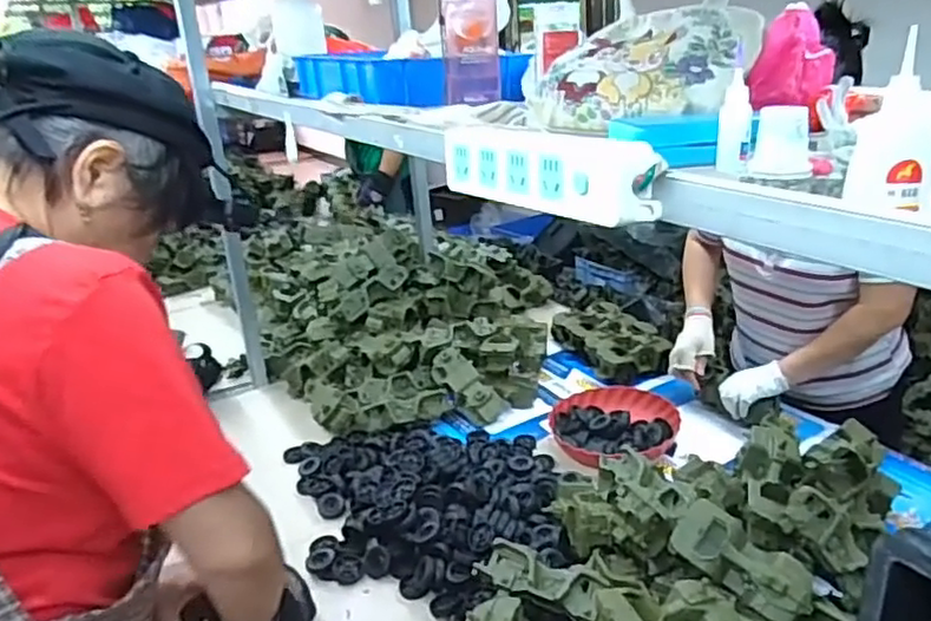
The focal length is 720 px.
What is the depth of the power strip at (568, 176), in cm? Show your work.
Edge pixels: (444, 145), (666, 170)
Real size ≈ 16.2 cm
Size in pixels = √((666 - 444)² + (170 - 145)²) = 223 px
Depth = focal length × real size / size in pixels = 720 × 16.2 / 223 = 52.3 cm
